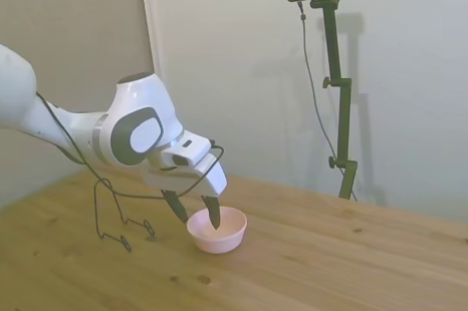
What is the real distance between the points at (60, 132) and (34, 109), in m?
0.068
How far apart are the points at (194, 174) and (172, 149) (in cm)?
6.4
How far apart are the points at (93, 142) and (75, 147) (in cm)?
5.6
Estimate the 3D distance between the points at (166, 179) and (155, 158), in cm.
8.1
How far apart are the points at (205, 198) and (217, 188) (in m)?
0.057
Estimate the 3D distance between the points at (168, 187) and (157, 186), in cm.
3.3
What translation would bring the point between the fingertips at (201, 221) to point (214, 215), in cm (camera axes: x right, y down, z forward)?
2.4, -2.6, -5.1
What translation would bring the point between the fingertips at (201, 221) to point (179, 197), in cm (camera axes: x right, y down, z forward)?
-4.7, -4.8, 1.2
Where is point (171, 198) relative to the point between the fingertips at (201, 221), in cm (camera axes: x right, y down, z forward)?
-6.3, -4.9, -0.1
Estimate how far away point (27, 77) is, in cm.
50.8
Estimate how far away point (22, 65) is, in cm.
50.5
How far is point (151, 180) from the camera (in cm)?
82.5
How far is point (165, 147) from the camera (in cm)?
71.6
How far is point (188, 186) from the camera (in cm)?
75.8
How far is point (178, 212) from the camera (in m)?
0.842
